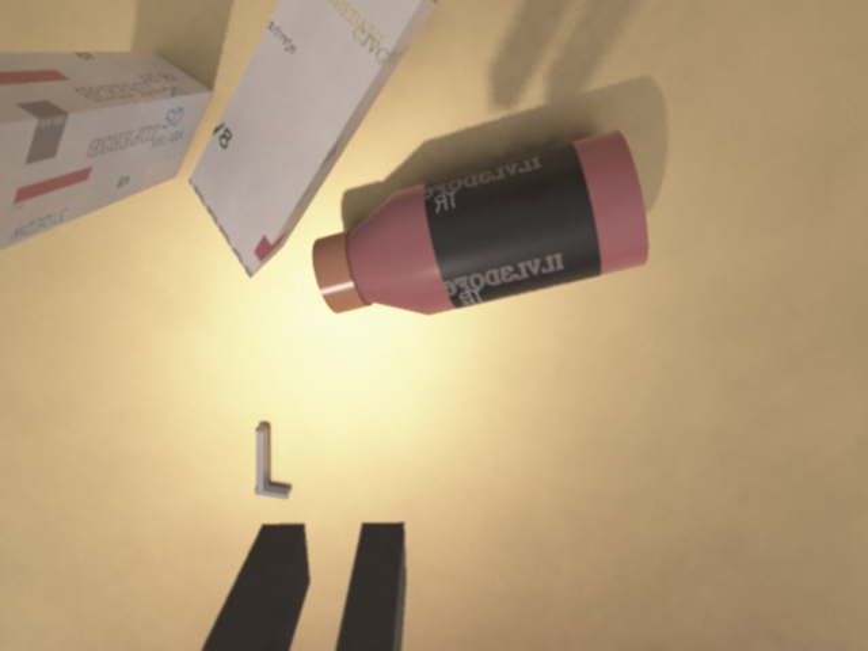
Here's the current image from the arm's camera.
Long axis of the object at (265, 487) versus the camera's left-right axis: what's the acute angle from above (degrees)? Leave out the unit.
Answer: 83
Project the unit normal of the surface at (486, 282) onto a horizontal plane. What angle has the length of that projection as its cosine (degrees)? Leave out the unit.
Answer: 66
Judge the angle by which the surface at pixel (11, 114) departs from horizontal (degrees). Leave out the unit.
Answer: 90
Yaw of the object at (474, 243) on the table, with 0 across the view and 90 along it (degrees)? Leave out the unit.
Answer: 16
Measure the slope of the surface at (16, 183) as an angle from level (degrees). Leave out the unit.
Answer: 90
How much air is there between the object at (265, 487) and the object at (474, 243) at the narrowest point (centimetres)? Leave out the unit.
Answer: 9.0
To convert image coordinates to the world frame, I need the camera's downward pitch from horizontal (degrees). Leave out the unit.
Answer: 64
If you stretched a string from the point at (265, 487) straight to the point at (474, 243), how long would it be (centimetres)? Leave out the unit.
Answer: 18.4
